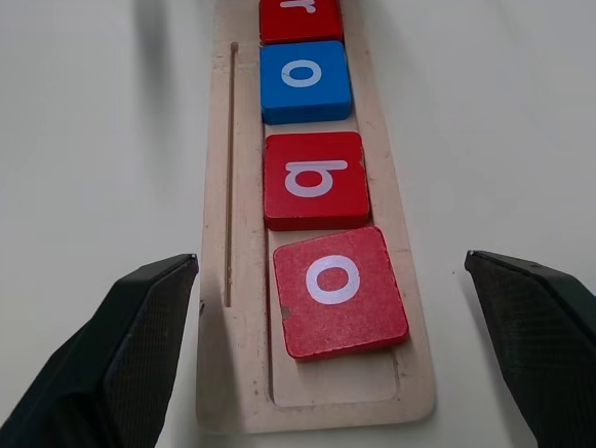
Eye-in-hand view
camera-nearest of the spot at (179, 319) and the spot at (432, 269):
the spot at (179, 319)
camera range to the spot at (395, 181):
13.5 cm
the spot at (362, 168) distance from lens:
12.9 cm
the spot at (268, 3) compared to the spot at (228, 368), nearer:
the spot at (228, 368)
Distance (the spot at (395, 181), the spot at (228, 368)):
7.8 cm
